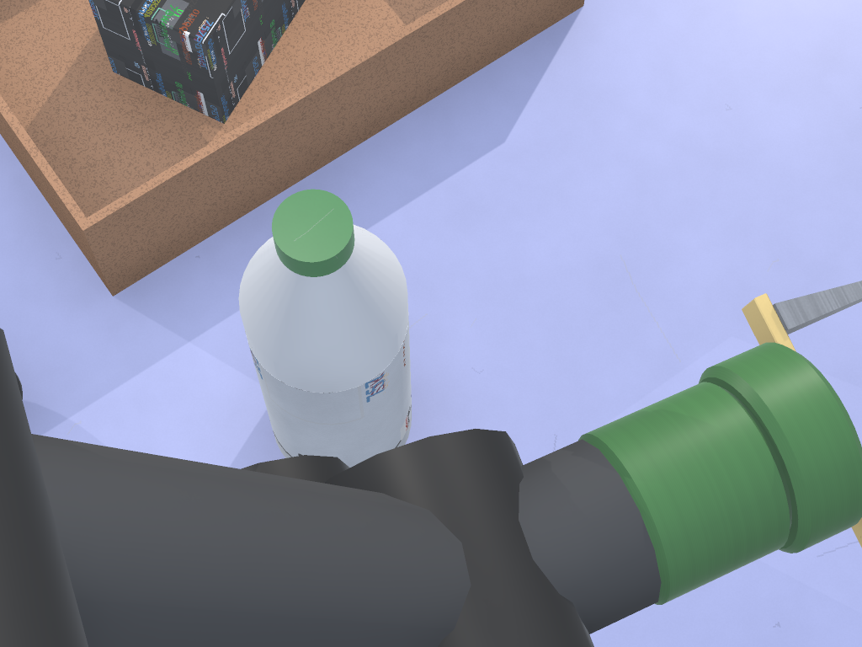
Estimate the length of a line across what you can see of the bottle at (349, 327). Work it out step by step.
Actual span: about 6.6 cm
Endpoints: (245, 331), (408, 325)
Span in pixels = sqrt((408 - 245)^2 + (331 - 325)^2) = 163 px
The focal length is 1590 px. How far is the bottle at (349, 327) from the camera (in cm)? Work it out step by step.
Distance = focal length * actual span / span in pixels = 1590 * 6.6 / 163 = 64.4 cm
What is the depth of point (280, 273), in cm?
60.9
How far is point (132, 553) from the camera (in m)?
0.435
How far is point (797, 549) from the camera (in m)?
0.604
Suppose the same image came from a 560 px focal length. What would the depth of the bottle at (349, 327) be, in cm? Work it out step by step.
Distance = focal length * actual span / span in pixels = 560 * 6.6 / 163 = 22.7 cm
